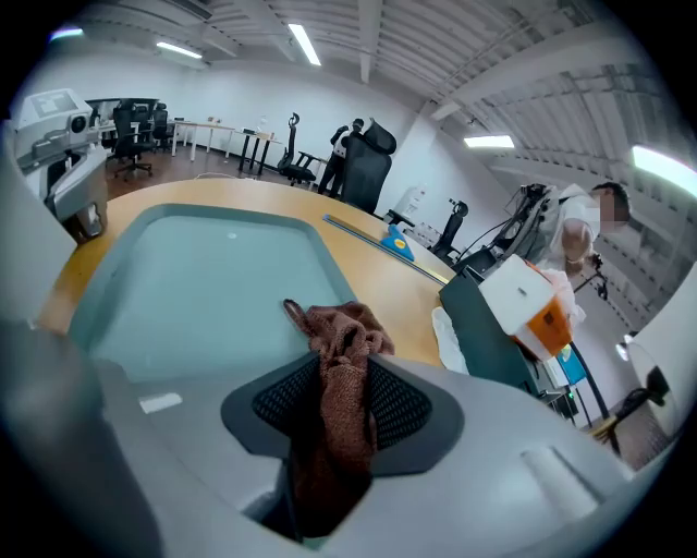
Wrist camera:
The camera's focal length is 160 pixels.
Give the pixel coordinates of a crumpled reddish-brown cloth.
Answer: (x=344, y=366)
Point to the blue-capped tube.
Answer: This photo doesn't show any blue-capped tube.
